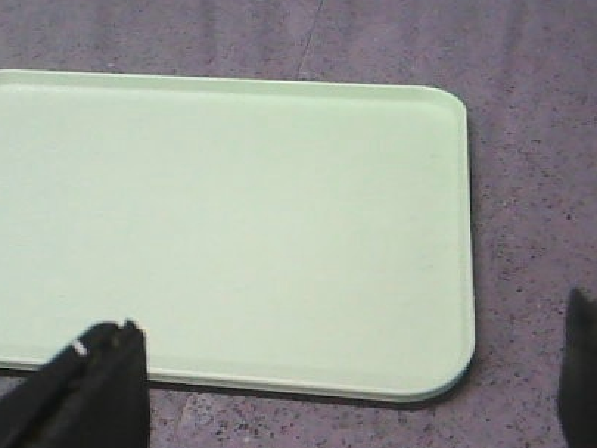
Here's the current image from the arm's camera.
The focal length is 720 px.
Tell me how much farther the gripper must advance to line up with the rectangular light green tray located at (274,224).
11.1 inches
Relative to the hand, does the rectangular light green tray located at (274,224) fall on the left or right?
left
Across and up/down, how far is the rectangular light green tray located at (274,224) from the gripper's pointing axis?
left by 1.6 inches, down by 4.1 inches
